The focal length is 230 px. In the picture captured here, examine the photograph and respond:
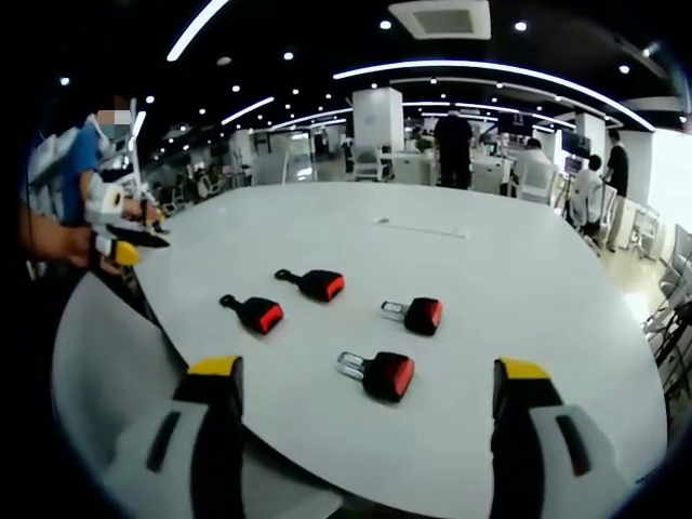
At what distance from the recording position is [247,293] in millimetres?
403

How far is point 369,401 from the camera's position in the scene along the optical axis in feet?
0.697

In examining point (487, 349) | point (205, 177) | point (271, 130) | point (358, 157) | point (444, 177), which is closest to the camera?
point (487, 349)

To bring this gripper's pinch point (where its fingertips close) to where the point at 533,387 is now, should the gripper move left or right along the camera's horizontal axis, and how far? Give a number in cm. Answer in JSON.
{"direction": "right", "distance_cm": 7.1}

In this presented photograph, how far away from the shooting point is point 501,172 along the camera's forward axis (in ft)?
8.440

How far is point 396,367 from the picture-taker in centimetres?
22.1

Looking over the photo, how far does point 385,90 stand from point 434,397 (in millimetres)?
5804

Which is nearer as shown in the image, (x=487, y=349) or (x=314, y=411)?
(x=314, y=411)

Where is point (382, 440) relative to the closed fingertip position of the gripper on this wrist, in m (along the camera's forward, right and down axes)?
(0.046, 0.020, 0.110)

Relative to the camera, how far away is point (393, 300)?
0.360 m

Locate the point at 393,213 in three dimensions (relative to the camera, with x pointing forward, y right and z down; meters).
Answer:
(0.741, 0.117, -0.165)

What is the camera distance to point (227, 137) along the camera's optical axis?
16.503ft

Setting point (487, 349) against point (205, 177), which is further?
point (205, 177)

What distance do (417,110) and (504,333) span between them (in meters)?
6.456

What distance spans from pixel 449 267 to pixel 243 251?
52.4cm

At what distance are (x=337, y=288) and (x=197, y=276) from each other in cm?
39.1

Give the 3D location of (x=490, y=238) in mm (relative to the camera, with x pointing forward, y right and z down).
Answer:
(529, 350, -65)

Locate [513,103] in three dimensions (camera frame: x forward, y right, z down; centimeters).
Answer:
(377.2, 403.1, -415.5)

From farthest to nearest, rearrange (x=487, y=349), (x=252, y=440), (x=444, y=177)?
(x=444, y=177)
(x=487, y=349)
(x=252, y=440)

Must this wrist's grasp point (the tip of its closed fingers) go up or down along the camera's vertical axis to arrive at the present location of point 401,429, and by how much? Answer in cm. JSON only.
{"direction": "down", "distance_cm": 10.3}

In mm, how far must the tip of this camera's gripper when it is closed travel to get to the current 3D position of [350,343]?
170

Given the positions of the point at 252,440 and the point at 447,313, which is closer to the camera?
the point at 252,440

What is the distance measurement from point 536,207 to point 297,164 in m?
5.752

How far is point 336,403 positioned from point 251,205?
3.713 feet

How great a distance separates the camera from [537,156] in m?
1.773

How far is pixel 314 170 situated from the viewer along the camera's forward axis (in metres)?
5.454

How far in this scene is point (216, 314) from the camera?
352 mm
